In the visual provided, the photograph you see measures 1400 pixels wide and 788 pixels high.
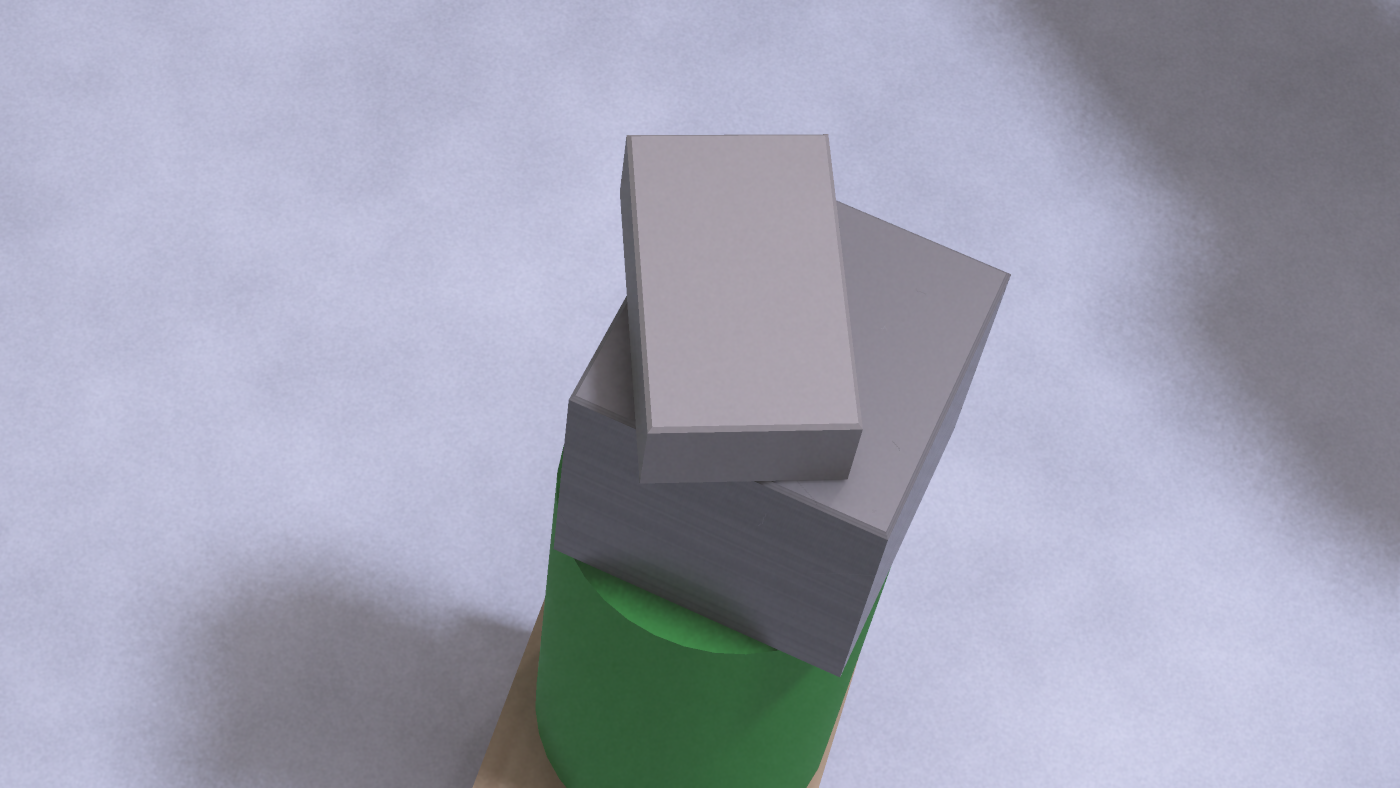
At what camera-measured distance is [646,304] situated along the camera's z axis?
296 millimetres

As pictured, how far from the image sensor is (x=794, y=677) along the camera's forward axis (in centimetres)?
34.6

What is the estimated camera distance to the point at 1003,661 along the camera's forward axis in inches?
18.58

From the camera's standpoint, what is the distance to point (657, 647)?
1.106 ft

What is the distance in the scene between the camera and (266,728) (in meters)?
0.452

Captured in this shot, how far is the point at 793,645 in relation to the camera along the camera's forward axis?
0.331m

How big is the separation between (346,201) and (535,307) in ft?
0.143

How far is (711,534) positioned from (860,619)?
0.069 feet

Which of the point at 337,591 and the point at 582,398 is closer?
the point at 582,398

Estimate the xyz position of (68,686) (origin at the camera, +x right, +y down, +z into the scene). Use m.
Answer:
(-0.110, 0.051, 0.453)

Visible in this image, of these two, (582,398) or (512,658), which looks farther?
(512,658)

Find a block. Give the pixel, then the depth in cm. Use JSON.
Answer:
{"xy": [737, 309], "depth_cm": 29.7}

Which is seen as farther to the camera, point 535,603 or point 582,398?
point 535,603

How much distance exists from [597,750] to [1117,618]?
137mm

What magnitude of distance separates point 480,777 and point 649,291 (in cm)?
12.7

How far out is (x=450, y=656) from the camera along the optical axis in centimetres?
46.2

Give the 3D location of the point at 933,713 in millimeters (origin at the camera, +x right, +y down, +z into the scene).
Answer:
(42, 57, 466)

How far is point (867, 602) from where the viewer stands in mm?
317
